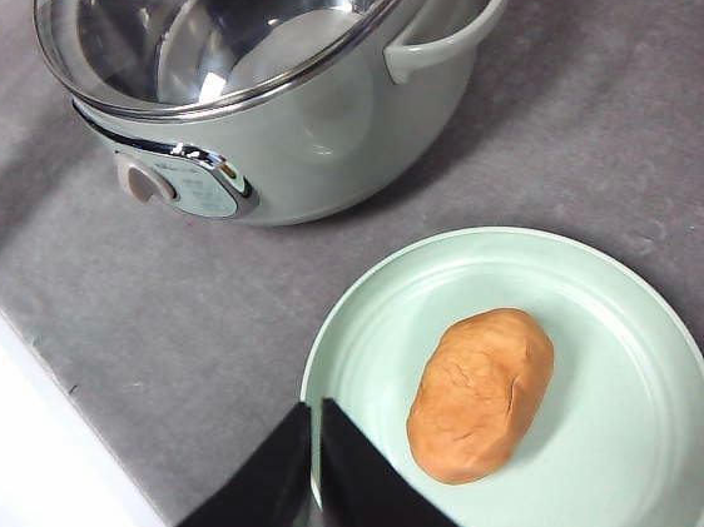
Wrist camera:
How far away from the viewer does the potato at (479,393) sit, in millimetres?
261 mm
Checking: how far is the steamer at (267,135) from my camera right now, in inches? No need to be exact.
11 in
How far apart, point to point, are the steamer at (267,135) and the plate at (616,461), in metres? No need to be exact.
0.23 m
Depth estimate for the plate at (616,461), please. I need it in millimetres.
278 mm
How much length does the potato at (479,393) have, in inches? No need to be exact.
4 in
